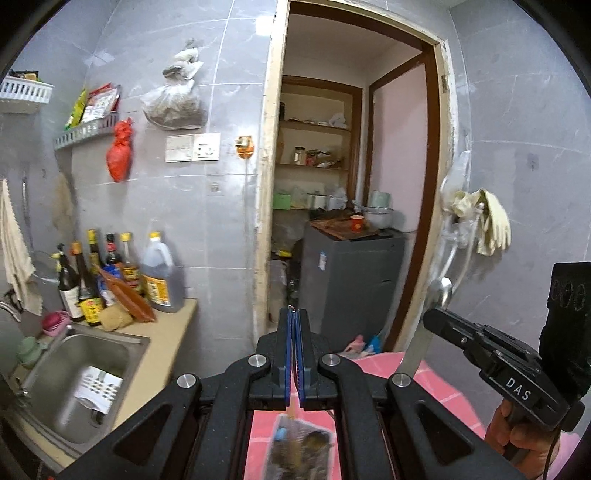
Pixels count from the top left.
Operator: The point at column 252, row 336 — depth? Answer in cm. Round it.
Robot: The camera is 84 cm from the point at column 252, row 336.
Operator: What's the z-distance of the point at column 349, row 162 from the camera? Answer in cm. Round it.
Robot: Estimated at 183 cm.
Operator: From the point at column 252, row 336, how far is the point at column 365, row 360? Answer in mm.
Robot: Around 467 mm, point to point.
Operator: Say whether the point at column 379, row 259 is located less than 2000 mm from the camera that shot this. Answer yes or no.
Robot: yes
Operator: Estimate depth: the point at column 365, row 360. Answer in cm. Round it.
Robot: About 52 cm from the camera.
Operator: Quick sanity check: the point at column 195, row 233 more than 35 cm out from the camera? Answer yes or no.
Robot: yes
